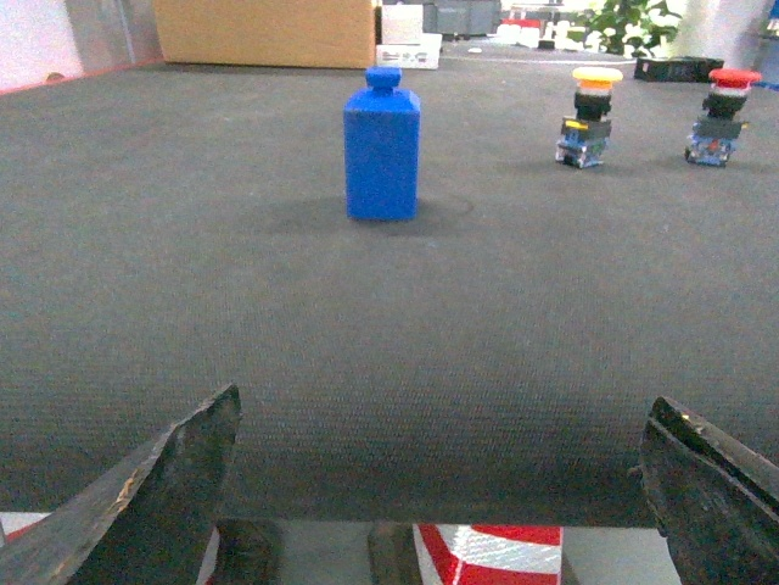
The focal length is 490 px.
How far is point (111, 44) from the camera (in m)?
1.03
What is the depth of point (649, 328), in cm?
23.1
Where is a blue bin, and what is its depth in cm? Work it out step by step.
Location: (382, 112)
Endpoints: (381, 67), (381, 219)
Size in pixels = 219 − 67 = 152 px
True size ≈ 9.3 cm
Depth = focal length × true size ÷ size in pixels = 490 × 9.3 ÷ 152 = 30.0 cm
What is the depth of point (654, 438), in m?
0.10
